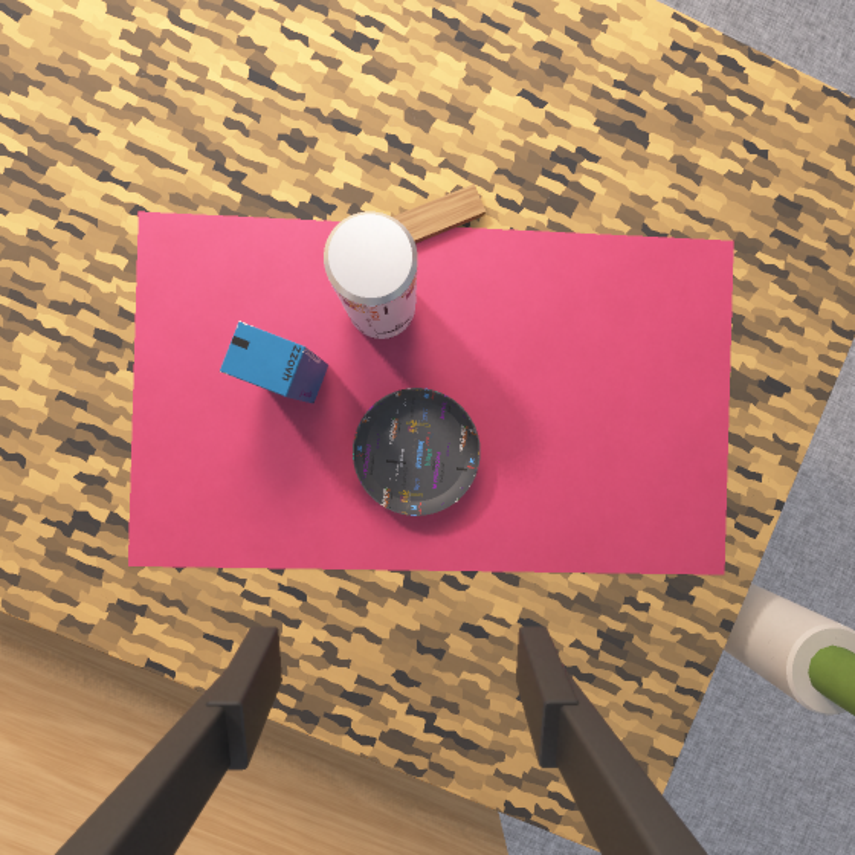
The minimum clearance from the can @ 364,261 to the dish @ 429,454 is 5.3 cm.
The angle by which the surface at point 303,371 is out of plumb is 1 degree.
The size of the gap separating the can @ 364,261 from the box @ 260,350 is 4.4 cm.
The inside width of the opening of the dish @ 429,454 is 11.7 cm.
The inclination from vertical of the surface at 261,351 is 90 degrees.
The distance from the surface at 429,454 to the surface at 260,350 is 18.1 cm.
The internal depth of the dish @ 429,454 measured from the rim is 1.8 cm.
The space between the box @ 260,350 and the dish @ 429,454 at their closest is 5.0 cm.
